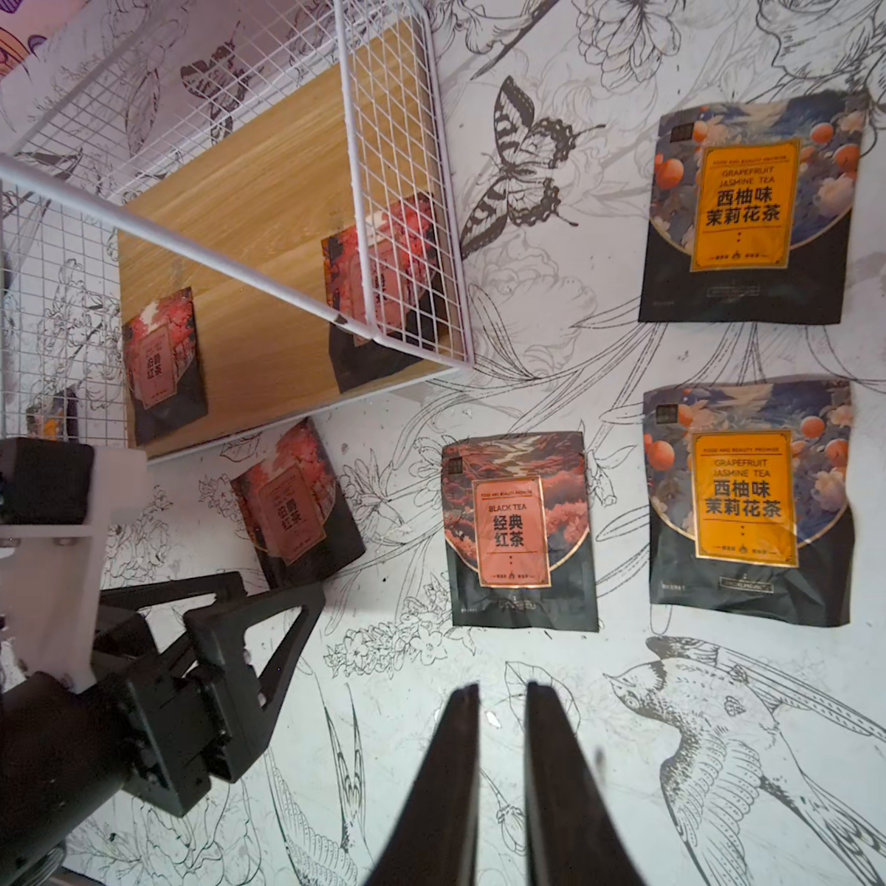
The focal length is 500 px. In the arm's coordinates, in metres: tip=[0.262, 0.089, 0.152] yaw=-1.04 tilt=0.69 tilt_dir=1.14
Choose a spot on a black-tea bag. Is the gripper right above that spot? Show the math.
Black-tea bag: at (520, 529)
Going straight down, the gripper lands at: (640, 582)
Error right in the image ≈ -0.057 m
Error up in the image ≈ 0.020 m
Image right, in the arm's axes = (cos(yaw), sin(yaw)) = (cos(-1.04), sin(-1.04)) = (0.506, -0.862)
Image up, in the arm's axes = (-sin(yaw), cos(yaw)) = (0.862, 0.506)
Move = error right · image right + error up · image up = -0.057 · (0.506, -0.862) + 0.020 · (0.862, 0.506) = (-0.012, 0.059) m
New position = tip + move = (0.262, 0.089) + (-0.012, 0.059) = (0.250, 0.148) m
Length of the move = √((-0.012)² + 0.059²) = 0.060 m
Lined up (within 0.02 m)? 0.060 ≥ 0.02, so no
